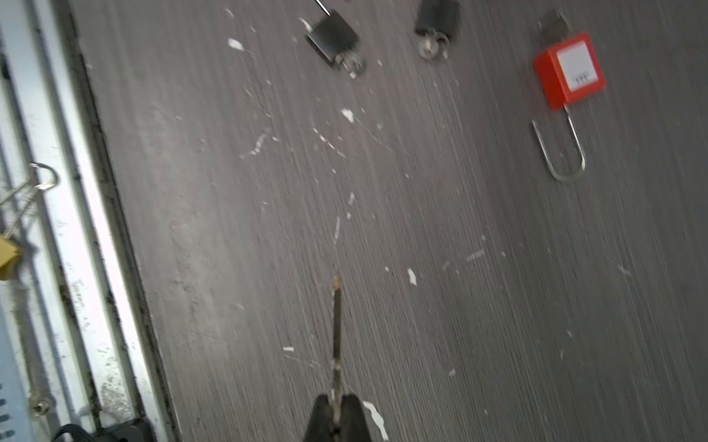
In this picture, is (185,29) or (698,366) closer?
(185,29)

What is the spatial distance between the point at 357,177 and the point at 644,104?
0.269 m

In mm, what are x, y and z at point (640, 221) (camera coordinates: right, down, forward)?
(254, 1, 309)

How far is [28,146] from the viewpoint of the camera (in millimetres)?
243

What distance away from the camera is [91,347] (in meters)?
0.242

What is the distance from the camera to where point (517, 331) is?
0.953 feet

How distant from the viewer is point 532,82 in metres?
0.299

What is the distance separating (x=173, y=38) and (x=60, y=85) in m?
0.093

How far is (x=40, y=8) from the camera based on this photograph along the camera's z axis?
245 mm

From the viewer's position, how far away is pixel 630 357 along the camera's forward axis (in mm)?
304

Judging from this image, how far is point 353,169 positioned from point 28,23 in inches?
10.84

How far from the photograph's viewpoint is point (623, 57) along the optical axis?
0.311m

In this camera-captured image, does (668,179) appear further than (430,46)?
Yes

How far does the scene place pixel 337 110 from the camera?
27.5 cm

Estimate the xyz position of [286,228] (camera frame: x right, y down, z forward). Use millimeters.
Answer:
(-56, 6, 266)

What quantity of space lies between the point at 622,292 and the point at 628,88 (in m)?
0.170

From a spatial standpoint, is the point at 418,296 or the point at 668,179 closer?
the point at 418,296
